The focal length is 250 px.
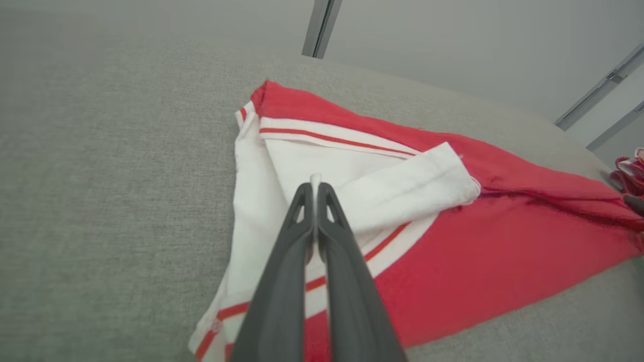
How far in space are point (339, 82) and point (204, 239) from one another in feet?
0.789

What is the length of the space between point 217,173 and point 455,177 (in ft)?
0.550

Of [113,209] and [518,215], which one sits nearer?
[113,209]

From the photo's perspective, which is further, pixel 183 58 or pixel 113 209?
pixel 183 58

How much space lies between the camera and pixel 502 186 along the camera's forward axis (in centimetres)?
21.2

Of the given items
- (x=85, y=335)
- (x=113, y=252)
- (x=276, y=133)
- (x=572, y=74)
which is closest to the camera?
(x=85, y=335)

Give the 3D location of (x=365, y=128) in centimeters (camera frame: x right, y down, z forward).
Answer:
(3.5, -3.7, 20.0)

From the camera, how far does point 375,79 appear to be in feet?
1.117

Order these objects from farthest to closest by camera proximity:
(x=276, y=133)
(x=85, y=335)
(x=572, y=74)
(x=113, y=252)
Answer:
1. (x=572, y=74)
2. (x=276, y=133)
3. (x=113, y=252)
4. (x=85, y=335)

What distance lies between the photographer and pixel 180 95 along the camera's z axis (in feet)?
0.655

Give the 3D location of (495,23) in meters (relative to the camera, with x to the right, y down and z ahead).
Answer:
(0.477, -0.416, 0.657)

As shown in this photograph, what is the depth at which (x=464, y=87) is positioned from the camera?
0.789 meters

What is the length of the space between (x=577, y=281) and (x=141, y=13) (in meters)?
0.813

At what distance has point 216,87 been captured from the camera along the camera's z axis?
0.221 meters

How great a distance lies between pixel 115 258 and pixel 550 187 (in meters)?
0.333

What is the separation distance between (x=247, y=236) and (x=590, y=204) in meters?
0.326

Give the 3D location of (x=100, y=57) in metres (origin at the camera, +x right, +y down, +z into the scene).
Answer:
(-0.195, -0.104, 0.209)

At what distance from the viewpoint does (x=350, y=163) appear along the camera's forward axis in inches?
6.91

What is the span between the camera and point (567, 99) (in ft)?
2.909

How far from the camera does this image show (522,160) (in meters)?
0.246

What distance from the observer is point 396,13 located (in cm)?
60.9

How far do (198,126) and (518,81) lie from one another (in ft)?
3.306
